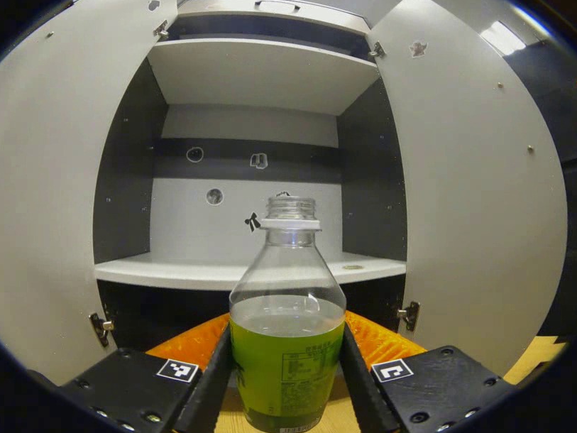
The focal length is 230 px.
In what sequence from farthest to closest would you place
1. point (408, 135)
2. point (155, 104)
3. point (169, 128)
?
point (169, 128), point (155, 104), point (408, 135)

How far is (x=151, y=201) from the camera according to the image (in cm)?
48.6

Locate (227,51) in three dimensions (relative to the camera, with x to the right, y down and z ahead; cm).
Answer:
(-12.1, -36.1, 32.1)

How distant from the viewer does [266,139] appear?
562 mm

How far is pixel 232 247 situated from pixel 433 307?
0.451 metres

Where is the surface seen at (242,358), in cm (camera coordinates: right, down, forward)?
(-2.5, 8.7, 10.0)

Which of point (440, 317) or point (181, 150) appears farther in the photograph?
point (181, 150)

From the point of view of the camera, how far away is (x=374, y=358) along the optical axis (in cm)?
8.4

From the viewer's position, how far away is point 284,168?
57.2 cm

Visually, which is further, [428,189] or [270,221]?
[428,189]

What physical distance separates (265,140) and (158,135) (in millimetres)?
279

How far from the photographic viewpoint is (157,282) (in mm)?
233

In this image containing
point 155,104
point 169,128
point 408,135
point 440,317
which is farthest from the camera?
point 169,128

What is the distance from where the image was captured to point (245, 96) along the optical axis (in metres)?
0.502

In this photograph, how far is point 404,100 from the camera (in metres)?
0.321

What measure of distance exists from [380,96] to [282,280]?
0.476m

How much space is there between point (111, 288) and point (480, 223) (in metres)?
0.507

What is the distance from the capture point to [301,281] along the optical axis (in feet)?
0.345

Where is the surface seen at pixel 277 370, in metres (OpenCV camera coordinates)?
(-0.006, 0.089, 0.091)

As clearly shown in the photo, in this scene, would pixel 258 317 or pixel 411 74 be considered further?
pixel 411 74

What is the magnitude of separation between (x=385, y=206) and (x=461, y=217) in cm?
18.7

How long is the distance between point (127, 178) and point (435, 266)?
535 millimetres

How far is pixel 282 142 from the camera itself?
0.572 m
